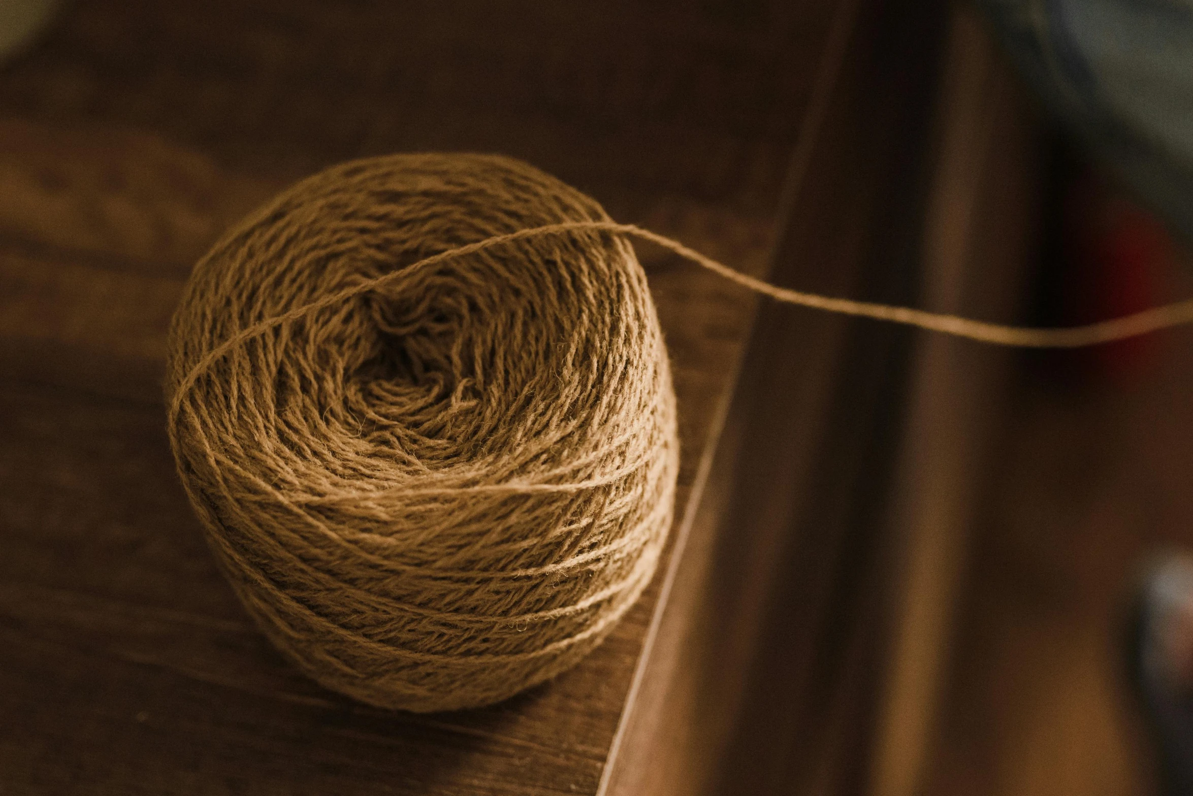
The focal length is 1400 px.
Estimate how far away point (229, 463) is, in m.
0.26
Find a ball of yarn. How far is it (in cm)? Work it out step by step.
Pixel: (424, 427)
Opposite edges: (366, 160), (486, 703)
Size in pixels = √((486 - 366)² + (703 - 160)²) = 556 px
Physical size ≈ 11.0 cm
Distance from the camera = focal length × physical size / size in pixels = 1400 × 11.0 / 556 = 27.7 cm
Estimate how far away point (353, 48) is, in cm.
39.1
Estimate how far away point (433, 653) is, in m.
0.27
